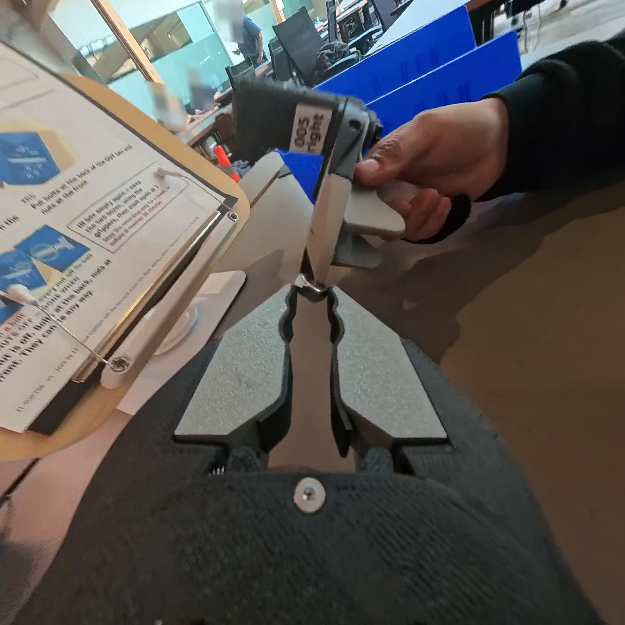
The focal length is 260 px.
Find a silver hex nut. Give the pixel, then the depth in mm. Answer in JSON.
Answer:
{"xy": [309, 287], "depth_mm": 146}

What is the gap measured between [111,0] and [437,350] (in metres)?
7.588

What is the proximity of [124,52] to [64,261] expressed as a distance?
7.155 meters

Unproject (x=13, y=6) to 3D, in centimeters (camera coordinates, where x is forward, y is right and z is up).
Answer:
(429.4, -489.1, 501.9)

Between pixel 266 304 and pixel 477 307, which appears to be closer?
pixel 266 304

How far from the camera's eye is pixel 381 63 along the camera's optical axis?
0.432 meters

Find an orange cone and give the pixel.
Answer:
(225, 162)

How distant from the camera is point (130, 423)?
6.7 centimetres

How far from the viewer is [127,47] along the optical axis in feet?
14.046

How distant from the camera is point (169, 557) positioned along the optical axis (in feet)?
0.139

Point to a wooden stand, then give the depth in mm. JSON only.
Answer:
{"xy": [151, 145], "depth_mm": 300}

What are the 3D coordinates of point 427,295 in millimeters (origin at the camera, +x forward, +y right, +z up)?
(232, 102, 15)

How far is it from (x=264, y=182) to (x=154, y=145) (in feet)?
1.192

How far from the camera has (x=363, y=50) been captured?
6.219 feet

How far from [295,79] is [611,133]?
363.0 centimetres

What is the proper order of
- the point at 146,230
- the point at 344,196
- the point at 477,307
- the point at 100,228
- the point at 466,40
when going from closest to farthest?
1. the point at 344,196
2. the point at 477,307
3. the point at 100,228
4. the point at 146,230
5. the point at 466,40

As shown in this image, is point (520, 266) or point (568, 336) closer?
point (568, 336)

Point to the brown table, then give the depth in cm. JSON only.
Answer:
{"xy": [524, 372], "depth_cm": 16.5}

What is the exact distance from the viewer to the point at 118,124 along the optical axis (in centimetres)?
28.7

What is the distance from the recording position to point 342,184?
152 millimetres

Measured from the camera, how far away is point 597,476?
126mm
